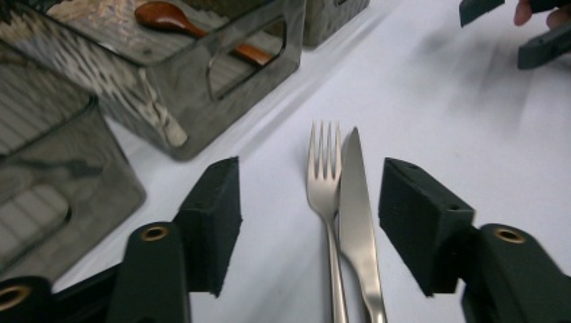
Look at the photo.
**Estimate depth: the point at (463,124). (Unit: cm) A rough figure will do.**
About 24 centimeters from the camera.

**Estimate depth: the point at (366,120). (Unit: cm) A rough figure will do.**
About 24 centimeters from the camera.

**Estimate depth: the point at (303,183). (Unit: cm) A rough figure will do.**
About 19 centimeters from the camera.

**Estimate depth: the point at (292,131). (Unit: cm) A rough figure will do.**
About 22 centimeters from the camera.

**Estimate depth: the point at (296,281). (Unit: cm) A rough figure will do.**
About 16 centimeters from the camera.

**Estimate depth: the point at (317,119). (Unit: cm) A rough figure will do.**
About 23 centimeters from the camera.

